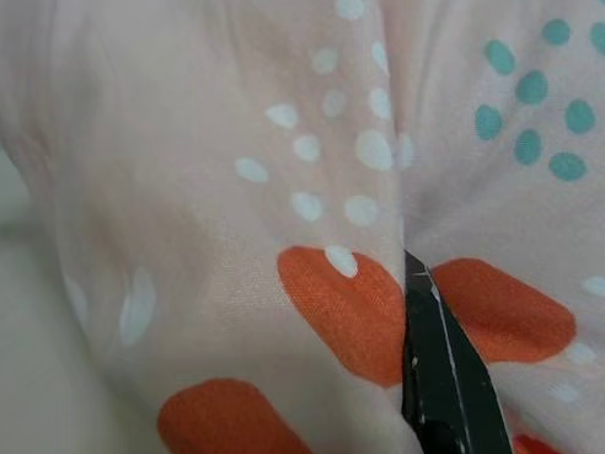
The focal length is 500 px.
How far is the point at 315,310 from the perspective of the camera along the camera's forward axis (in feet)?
0.239

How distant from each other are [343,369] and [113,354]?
3.9 cm

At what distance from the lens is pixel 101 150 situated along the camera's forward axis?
9.6 centimetres

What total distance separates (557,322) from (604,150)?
37 mm

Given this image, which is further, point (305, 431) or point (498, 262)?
point (498, 262)

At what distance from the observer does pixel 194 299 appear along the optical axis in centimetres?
7.6

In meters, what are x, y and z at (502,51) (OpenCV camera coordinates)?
(0.042, -0.037, 0.102)

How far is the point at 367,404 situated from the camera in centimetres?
6.7

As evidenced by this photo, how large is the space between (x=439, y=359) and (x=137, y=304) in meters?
0.048

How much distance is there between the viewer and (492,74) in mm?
102

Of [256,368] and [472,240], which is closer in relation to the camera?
[256,368]

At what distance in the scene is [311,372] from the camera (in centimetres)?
7.0

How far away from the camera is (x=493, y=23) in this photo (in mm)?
103

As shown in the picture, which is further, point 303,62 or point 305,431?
point 303,62

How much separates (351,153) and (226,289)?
0.033 metres

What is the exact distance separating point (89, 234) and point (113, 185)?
0.036ft

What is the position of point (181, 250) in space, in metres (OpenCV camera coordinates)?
(-0.019, 0.004, 0.080)

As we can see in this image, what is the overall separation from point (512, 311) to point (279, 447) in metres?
0.050

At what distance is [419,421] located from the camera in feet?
0.216

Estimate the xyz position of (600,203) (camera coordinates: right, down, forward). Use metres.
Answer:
(0.060, -0.005, 0.097)

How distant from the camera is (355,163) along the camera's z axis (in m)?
0.089
